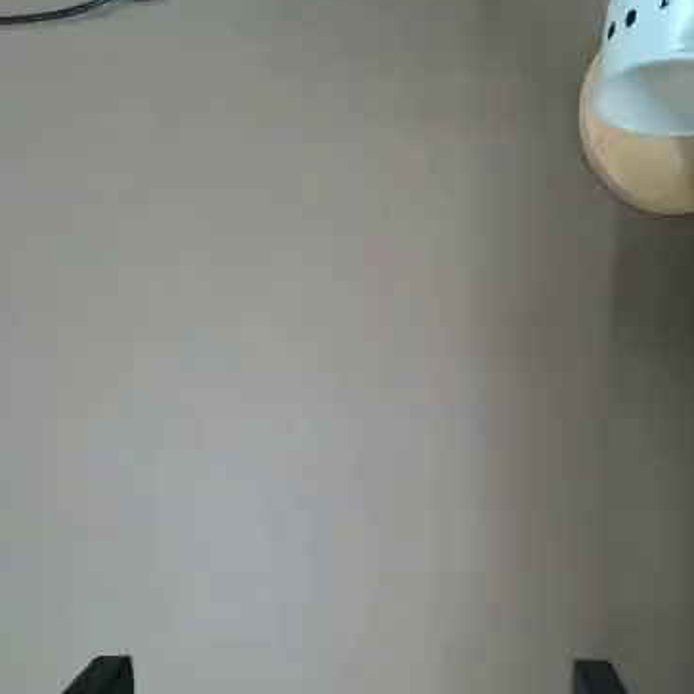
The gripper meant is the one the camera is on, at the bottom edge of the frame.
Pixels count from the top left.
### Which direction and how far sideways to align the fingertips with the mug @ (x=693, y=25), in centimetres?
15.1 to the right

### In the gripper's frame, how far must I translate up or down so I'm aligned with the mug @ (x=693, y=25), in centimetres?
22.3 up

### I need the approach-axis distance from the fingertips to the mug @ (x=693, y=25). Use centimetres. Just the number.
24.2

